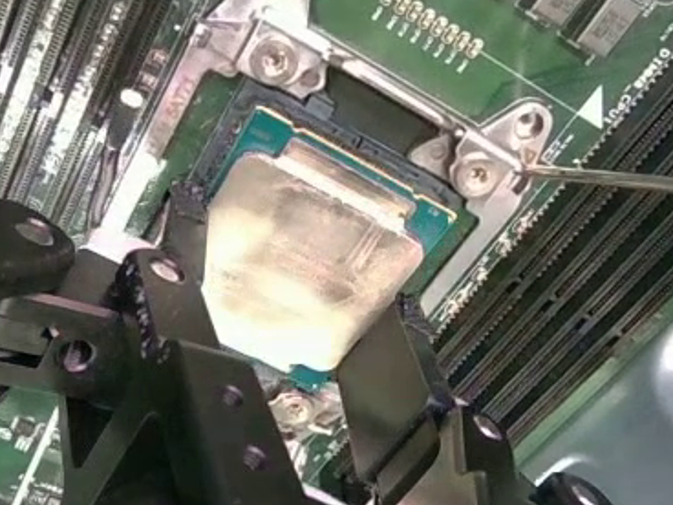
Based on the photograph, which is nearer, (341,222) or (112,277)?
(112,277)

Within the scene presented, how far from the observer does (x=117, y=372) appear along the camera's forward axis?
0.103 m

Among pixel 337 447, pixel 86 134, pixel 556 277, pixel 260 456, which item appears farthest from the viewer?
pixel 337 447

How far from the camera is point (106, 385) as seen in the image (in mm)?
102

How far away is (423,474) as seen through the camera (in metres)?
0.117

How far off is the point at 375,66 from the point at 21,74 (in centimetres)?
6.7

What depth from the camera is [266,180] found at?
0.137 metres

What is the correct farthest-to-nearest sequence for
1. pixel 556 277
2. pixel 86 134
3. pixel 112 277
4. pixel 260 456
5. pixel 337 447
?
pixel 337 447 → pixel 556 277 → pixel 86 134 → pixel 112 277 → pixel 260 456

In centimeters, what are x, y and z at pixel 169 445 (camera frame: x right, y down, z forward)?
(-1.9, 2.2, 7.9)

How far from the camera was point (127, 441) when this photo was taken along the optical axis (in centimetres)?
8.9

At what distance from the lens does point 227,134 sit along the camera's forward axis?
5.58 inches

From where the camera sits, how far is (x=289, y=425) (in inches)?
7.10

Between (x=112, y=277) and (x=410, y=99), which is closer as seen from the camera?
(x=112, y=277)

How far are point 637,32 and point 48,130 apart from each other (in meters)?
0.113

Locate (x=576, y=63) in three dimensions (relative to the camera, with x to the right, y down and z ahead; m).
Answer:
(0.045, -0.035, 0.147)

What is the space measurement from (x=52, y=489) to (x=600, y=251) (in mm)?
153

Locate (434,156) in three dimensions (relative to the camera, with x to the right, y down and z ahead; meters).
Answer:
(0.019, -0.019, 0.151)

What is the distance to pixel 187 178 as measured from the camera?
0.148m

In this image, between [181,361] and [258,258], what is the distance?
6.0 cm

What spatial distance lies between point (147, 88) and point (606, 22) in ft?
0.278

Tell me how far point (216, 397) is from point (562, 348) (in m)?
0.118

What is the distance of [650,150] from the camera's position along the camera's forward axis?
0.516 ft

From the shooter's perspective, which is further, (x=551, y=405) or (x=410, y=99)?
(x=551, y=405)
